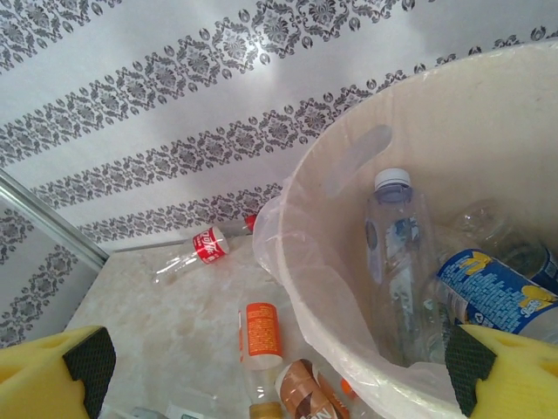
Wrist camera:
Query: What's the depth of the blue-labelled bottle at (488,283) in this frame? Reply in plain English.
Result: The blue-labelled bottle at (488,283) sits about 24.7 cm away.
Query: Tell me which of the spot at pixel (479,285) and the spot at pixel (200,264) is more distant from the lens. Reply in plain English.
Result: The spot at pixel (200,264), by depth.
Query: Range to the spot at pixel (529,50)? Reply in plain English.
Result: Its depth is about 24.7 cm.
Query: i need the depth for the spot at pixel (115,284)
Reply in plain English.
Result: Around 79.5 cm.
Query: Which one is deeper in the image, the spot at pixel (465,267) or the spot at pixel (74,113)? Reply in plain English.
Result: The spot at pixel (74,113) is deeper.
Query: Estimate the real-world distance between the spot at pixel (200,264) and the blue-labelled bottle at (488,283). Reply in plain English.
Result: It's about 56.1 cm.
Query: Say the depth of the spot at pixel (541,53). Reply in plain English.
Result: Roughly 24.4 cm from the viewpoint.
